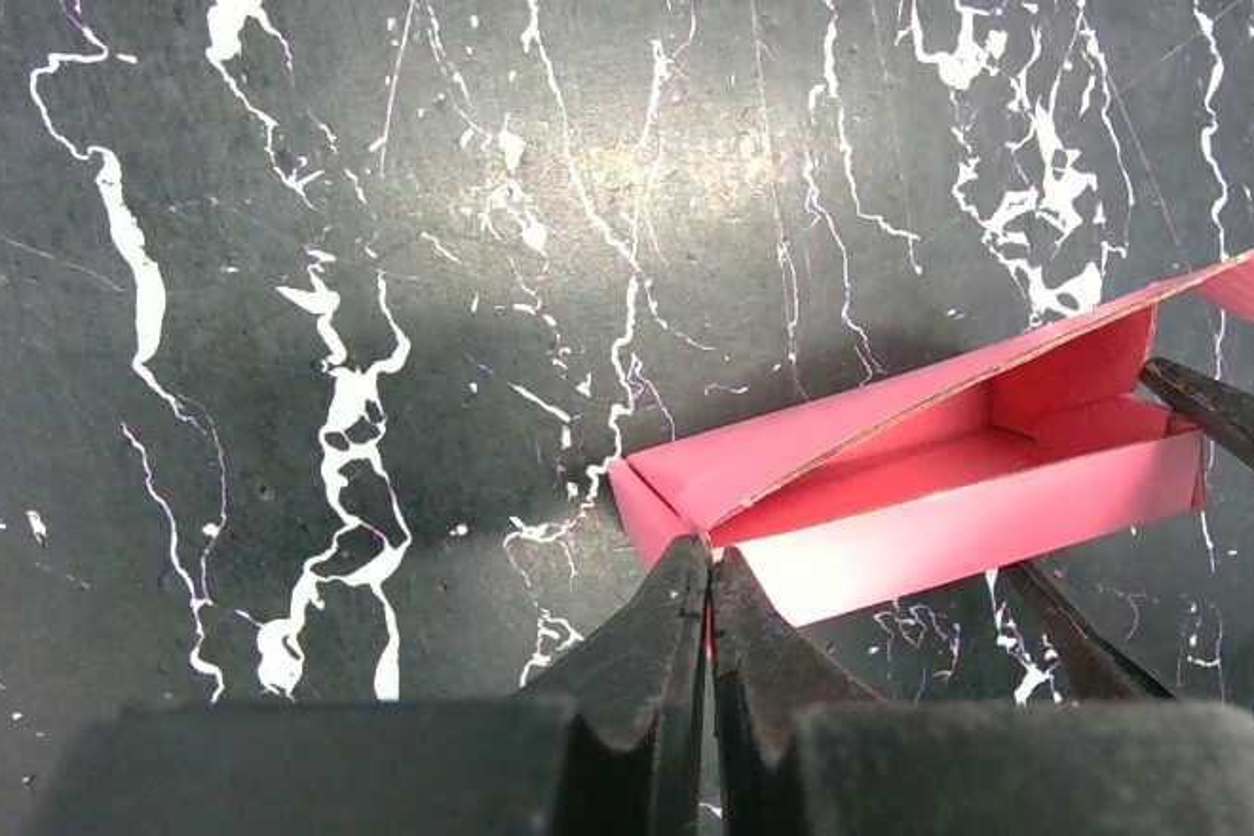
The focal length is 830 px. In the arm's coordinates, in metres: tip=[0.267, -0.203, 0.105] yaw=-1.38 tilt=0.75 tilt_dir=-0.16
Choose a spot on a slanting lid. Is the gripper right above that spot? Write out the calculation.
Slanting lid: at (715, 470)
Spot straight below the gripper: (654, 511)
Error right in the image ≈ 0.005 m
Error up in the image ≈ 0.015 m
Image right, in the arm's axes = (cos(yaw), sin(yaw)) = (cos(-1.38), sin(-1.38)) = (0.190, -0.982)
Image up, in the arm's axes = (-sin(yaw), cos(yaw)) = (0.982, 0.190)
Move = error right × image right + error up × image up = 0.005 × (0.190, -0.982) + 0.015 × (0.982, 0.190) = (0.016, -0.002) m
Goal = tip + move = (0.267, -0.203) + (0.016, -0.002) = (0.283, -0.205) m
Distance to move = √(0.016² + (-0.002)²) = 0.016 m
Lined up (within 0.02 m)? 0.016 < 0.02, so yes
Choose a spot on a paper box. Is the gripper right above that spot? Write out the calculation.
Paper box: at (1011, 436)
Spot straight below the gripper: (654, 511)
Error right in the image ≈ 0.112 m
Error up in the image ≈ 0.010 m
Image right, in the arm's axes = (cos(yaw), sin(yaw)) = (cos(-1.38), sin(-1.38)) = (0.190, -0.982)
Image up, in the arm's axes = (-sin(yaw), cos(yaw)) = (0.982, 0.190)
Move = error right × image right + error up × image up = 0.112 × (0.190, -0.982) + 0.010 × (0.982, 0.190) = (0.031, -0.108) m
Goal = tip + move = (0.267, -0.203) + (0.031, -0.108) = (0.298, -0.311) m
Distance to move = √(0.031² + (-0.108)²) = 0.112 m
Lined up (within 0.02 m)? 0.112 ≥ 0.02, so no
